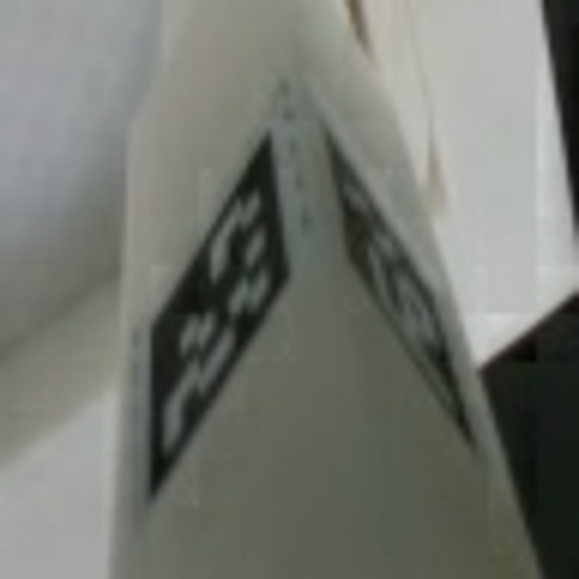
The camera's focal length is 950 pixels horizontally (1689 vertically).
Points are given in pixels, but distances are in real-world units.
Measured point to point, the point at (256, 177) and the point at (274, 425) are 24 mm apart.
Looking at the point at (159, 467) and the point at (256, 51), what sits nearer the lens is the point at (159, 467).
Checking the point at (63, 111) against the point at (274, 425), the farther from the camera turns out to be the point at (63, 111).
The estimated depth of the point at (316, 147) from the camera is 94 mm.
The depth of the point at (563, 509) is 229 mm.
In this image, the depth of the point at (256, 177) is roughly 103 mm.
